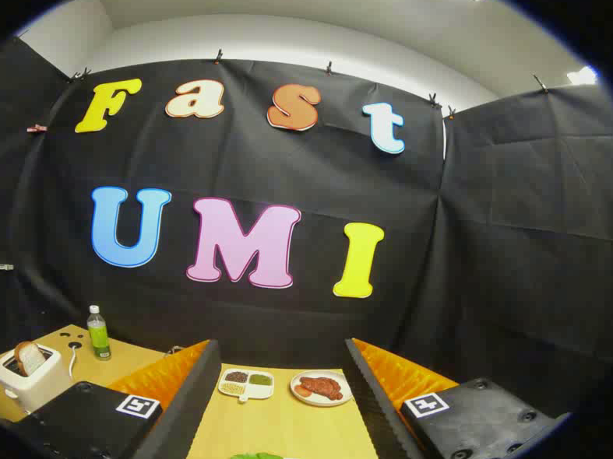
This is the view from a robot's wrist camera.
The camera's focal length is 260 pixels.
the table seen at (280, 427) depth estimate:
16.3 in
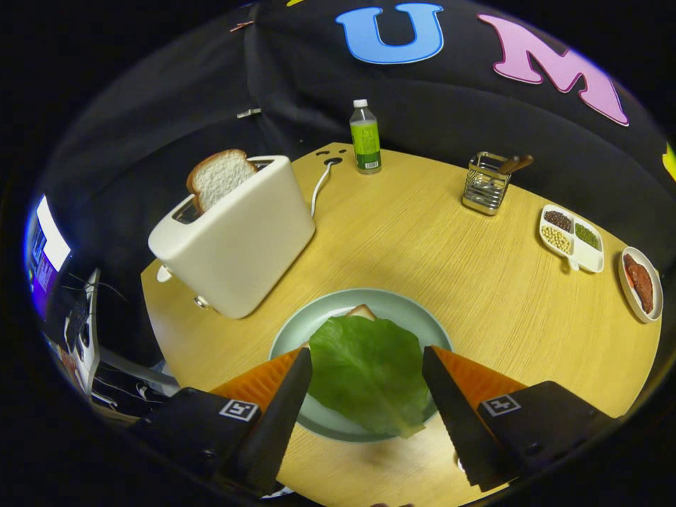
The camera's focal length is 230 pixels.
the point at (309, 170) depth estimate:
25.1 in
